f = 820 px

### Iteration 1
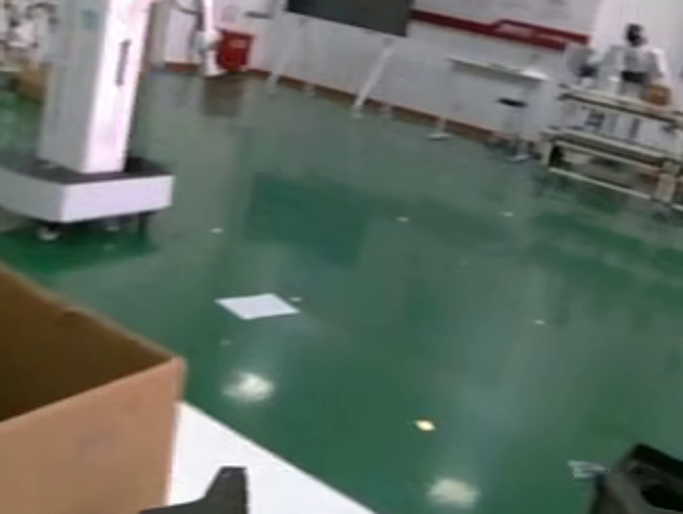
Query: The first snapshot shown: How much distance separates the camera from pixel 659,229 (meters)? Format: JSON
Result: {"estimate_m": 5.6}

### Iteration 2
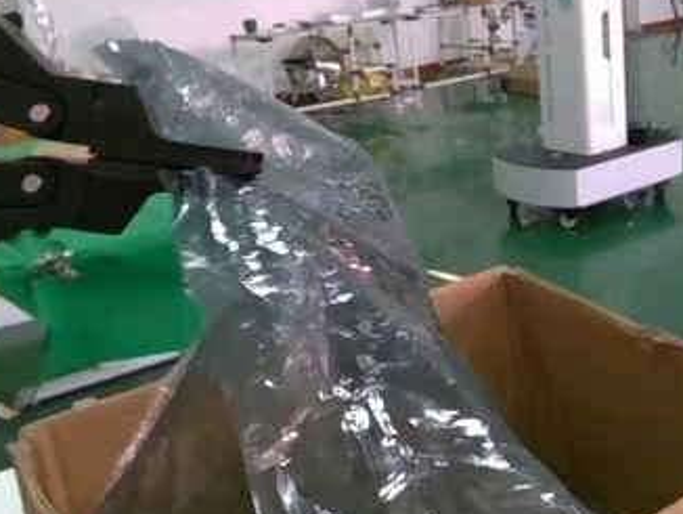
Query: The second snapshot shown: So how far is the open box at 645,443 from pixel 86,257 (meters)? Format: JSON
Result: {"estimate_m": 1.0}
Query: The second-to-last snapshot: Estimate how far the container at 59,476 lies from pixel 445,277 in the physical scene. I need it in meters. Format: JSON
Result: {"estimate_m": 3.4}
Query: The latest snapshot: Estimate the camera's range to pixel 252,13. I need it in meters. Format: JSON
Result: {"estimate_m": 6.0}
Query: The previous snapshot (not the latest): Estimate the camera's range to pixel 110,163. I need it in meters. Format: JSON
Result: {"estimate_m": 3.4}
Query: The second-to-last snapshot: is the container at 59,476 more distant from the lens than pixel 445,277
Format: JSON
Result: {"estimate": false}
